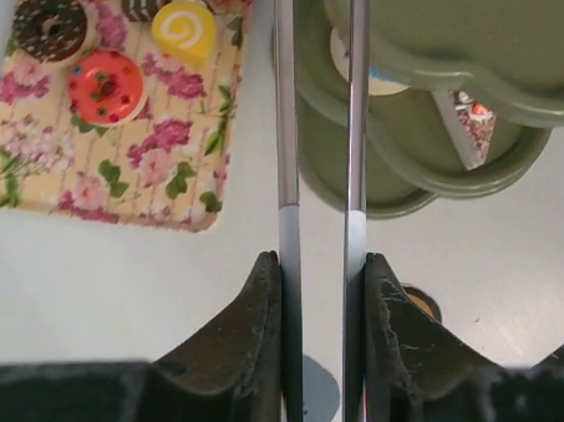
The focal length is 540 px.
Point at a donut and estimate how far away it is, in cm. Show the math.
Location: (50, 21)
Edge pixels: (13, 26), (86, 26)
Apparent span = 86 − 13 = 73 px
Real span ≈ 6.5 cm
Depth = focal length × real span / apparent span = 540 × 6.5 / 73 = 48.1 cm
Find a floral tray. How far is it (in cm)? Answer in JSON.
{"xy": [138, 172], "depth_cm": 49.7}
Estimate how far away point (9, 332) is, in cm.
48.0
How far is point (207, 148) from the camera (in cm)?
50.5
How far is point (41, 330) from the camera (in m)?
0.483
